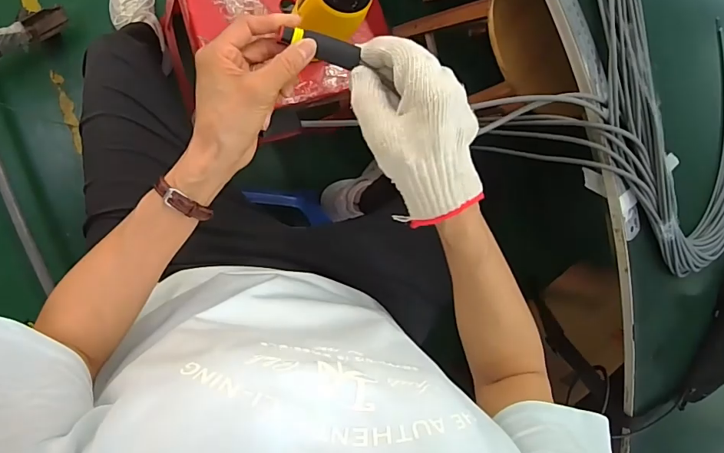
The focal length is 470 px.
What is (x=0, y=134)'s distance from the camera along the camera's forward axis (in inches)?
32.81

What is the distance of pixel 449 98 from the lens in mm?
325

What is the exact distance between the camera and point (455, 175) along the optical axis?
346 millimetres

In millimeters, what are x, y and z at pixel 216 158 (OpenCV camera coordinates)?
(-101, -47, 317)

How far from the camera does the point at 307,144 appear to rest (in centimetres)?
105.5

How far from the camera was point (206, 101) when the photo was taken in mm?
318

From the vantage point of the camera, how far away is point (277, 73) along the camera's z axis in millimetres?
316

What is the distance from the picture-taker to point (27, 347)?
0.766ft

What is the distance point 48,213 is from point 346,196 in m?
0.688

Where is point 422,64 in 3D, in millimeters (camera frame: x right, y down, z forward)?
(47, -112, 323)

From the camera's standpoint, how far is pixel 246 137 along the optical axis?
0.326 meters

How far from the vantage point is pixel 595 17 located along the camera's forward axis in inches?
16.52

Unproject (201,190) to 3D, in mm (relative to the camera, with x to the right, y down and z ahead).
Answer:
(-115, -26, 326)
